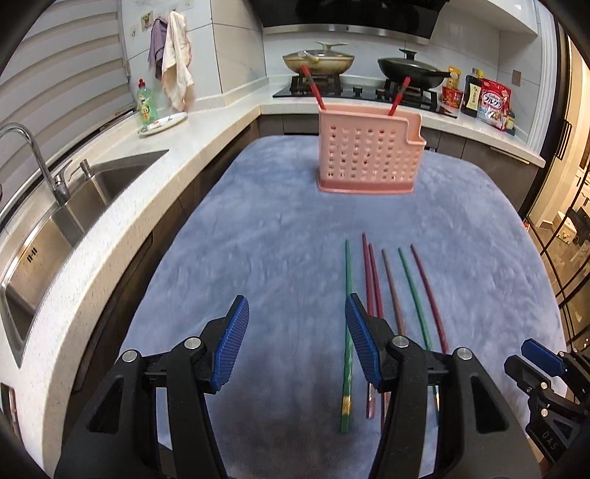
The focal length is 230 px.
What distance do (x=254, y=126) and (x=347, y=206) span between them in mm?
543

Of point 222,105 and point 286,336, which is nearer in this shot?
point 286,336

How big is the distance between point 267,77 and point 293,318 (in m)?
1.33

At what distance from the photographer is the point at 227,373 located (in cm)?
7.4

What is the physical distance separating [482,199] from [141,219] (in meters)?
0.67

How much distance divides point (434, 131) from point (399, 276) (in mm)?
698

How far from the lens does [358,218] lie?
1.130 feet

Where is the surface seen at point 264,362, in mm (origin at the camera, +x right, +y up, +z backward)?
(-32, -124, -204)

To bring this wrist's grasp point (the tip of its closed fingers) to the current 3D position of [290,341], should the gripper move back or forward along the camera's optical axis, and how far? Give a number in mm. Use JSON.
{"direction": "forward", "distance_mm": 89}

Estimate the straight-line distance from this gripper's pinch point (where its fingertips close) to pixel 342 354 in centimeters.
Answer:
12.2

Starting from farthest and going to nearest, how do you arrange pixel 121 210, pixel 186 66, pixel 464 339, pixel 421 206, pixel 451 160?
pixel 186 66 > pixel 451 160 > pixel 421 206 > pixel 121 210 > pixel 464 339

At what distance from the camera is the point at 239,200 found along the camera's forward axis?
0.39m

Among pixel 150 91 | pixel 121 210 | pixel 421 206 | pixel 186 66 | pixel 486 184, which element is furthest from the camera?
pixel 150 91

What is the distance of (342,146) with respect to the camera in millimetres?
331

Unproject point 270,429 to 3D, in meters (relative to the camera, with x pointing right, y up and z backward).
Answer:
(-0.023, -0.177, -0.155)

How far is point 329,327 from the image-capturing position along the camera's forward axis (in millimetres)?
229

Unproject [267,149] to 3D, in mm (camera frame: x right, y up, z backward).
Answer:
(-71, 225, -535)

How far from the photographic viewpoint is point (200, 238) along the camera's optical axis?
0.33 meters

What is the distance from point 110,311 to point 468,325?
48.0cm

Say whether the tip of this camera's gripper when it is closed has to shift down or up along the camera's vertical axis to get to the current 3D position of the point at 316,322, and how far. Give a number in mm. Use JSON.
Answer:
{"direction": "down", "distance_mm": 56}

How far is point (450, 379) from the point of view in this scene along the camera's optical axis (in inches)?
2.15

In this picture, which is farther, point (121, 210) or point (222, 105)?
point (222, 105)

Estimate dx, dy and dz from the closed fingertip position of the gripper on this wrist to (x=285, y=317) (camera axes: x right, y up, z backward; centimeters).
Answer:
(-1.1, -5.1, -10.7)

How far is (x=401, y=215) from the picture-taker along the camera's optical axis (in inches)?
13.66

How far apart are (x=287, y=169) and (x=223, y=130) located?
0.716 ft

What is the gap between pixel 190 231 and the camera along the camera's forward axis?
1.100 ft

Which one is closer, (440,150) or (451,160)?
(451,160)
